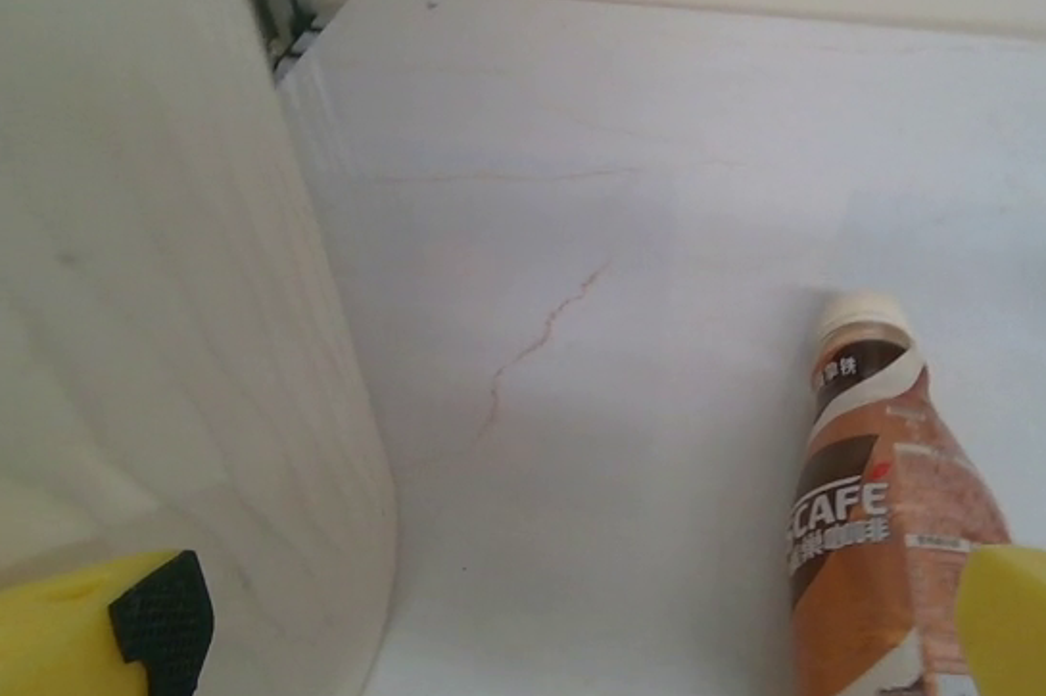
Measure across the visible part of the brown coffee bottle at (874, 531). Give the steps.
True span ≈ 5.7 cm
Edges: (787, 531), (1008, 531)
Span in pixels = 1008 − 787 = 221 px
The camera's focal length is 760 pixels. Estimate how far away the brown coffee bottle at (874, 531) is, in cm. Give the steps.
Distance from the camera = focal length × true span ÷ span in pixels = 760 × 5.7 ÷ 221 = 19.6 cm
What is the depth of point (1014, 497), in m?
0.250
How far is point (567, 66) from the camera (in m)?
0.422
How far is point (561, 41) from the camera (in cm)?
43.8
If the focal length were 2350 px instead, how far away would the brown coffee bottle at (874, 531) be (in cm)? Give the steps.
Distance from the camera = focal length × true span ÷ span in pixels = 2350 × 5.7 ÷ 221 = 60.6 cm
